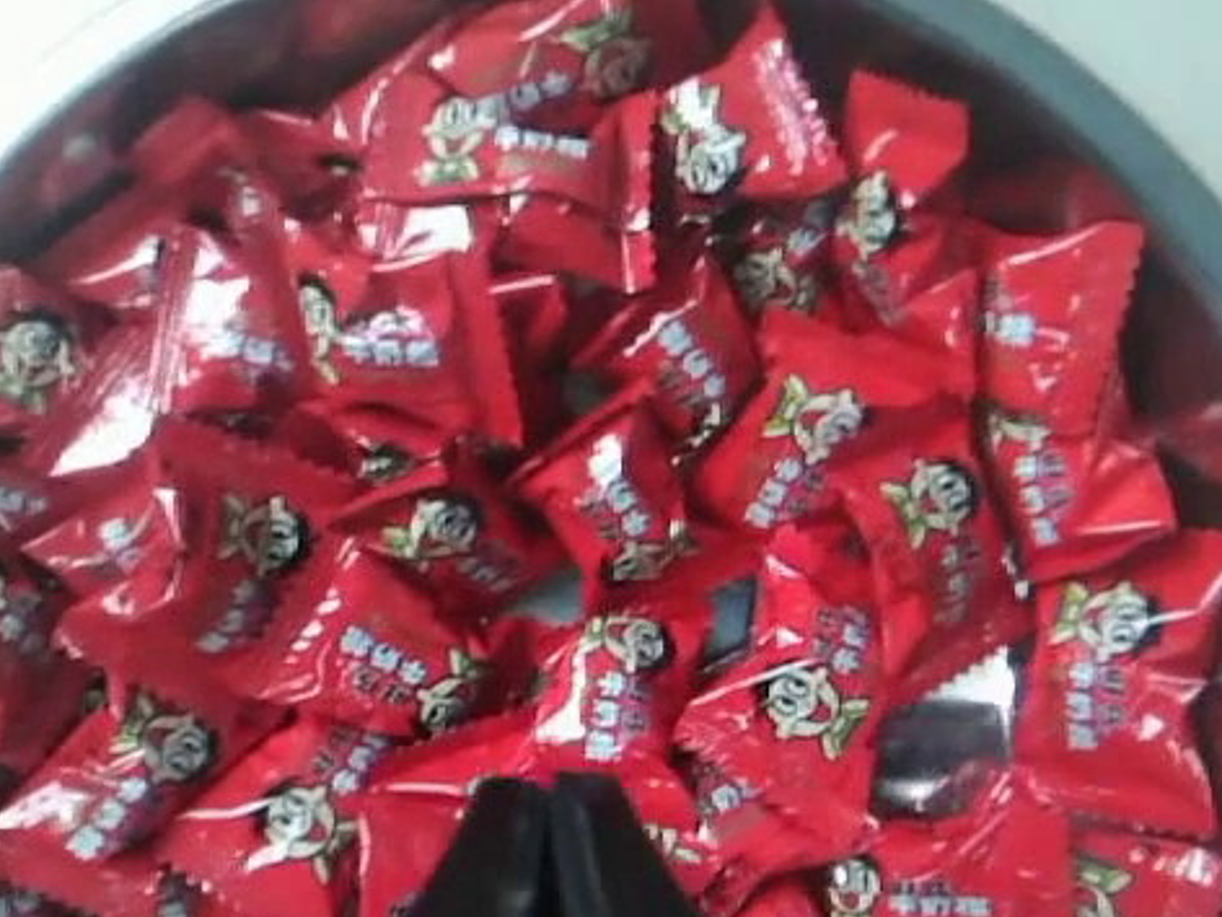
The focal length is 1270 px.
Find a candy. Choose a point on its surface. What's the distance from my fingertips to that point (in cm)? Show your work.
Where the fingertips would meet: pixel (549, 865), depth ~ 12.0 cm
Candy: pixel (1124, 633), depth ~ 19.0 cm
Ahead = object depth - fingertip depth = 19.0 - 12.0 = 7.0 cm
Right of the fingertips ~ 8.5 cm
Down from the fingertips ~ -1.6 cm
Total distance = sqrt(ahead**2 + right**2 + down**2) = sqrt(7.0**2 + 8.5**2 + (-1.6)**2) = 11.1 cm
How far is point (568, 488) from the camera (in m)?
0.199
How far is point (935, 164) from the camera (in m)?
0.173
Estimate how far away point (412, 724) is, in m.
0.207
